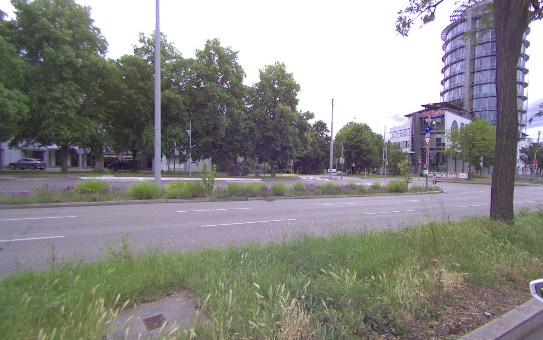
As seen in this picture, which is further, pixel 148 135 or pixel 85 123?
pixel 148 135

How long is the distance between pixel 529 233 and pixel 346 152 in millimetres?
60127

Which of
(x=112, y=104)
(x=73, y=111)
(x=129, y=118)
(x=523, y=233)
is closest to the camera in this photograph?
(x=523, y=233)

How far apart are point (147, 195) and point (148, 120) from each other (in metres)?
19.2

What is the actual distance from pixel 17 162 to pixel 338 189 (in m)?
44.4

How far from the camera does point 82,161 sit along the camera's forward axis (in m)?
48.9

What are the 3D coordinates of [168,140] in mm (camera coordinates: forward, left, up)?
(29668, 11207, 3227)

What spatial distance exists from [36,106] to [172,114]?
1124cm

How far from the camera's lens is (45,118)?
74.2 ft

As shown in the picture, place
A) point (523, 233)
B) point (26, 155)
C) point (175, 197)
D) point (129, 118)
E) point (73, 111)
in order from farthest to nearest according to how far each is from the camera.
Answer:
1. point (26, 155)
2. point (129, 118)
3. point (73, 111)
4. point (175, 197)
5. point (523, 233)

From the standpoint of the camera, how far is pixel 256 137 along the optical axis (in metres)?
33.8

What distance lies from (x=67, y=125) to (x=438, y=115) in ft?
227

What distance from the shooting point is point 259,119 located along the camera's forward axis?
34.8 metres

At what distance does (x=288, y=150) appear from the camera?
34853 mm

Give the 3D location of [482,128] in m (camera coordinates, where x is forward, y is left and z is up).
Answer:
(46.85, -35.16, 6.99)

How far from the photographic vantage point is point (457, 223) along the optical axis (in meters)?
6.32

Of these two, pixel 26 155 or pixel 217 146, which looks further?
pixel 26 155

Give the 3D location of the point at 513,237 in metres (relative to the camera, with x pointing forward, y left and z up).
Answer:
(5.19, -4.47, -1.17)

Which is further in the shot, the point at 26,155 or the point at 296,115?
the point at 26,155

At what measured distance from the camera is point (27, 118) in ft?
74.2

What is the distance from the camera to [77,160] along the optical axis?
159ft

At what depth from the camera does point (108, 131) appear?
29.3 metres

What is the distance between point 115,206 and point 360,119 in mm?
73789
